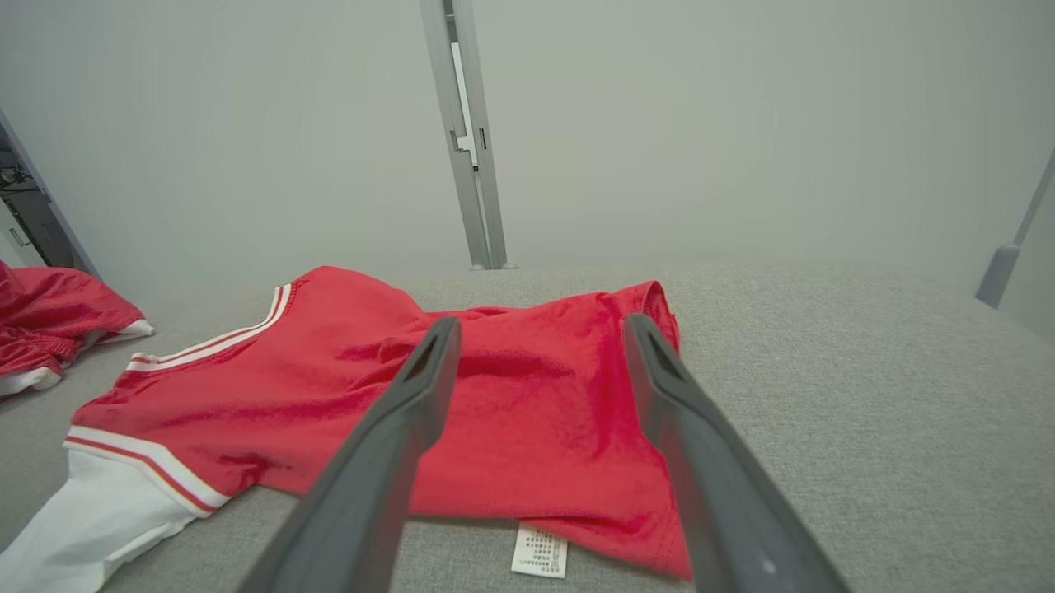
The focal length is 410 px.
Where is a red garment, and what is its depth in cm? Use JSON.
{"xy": [232, 414], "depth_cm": 27.7}
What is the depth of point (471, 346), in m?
0.268
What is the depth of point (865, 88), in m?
0.620
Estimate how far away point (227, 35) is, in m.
0.693
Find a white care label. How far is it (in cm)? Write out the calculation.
Location: (540, 553)
Edges: (515, 547), (566, 556)
Size in the image = √((566 − 515)² + (556 − 547)²) = 52 px
True size ≈ 2.5 cm
Depth = focal length × true size ÷ size in the image = 410 × 2.5 ÷ 52 = 19.7 cm
